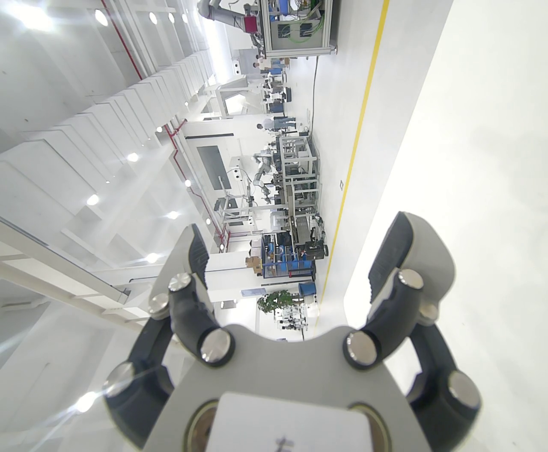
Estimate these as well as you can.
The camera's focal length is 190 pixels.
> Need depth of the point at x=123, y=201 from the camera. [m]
3.25
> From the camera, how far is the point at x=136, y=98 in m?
3.16
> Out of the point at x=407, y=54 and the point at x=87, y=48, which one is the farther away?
point at x=87, y=48
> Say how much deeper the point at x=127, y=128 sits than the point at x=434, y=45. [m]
1.95
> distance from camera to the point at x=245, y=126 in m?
5.89
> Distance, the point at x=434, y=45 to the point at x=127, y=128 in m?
3.94
